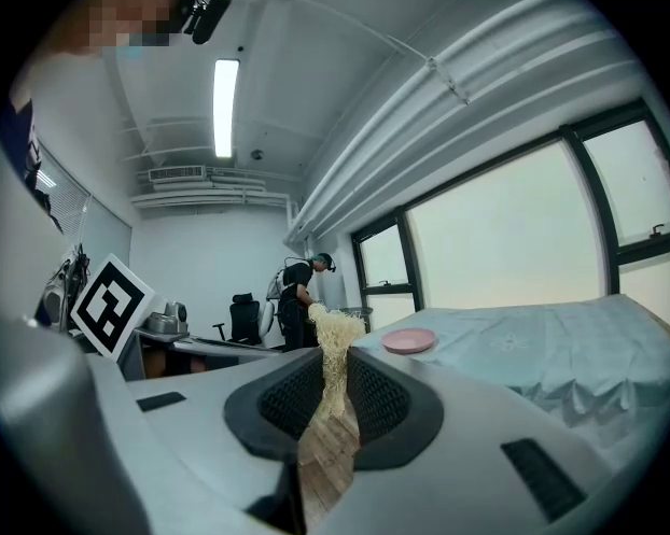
pixel of the plate:
(408, 340)
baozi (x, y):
no baozi visible
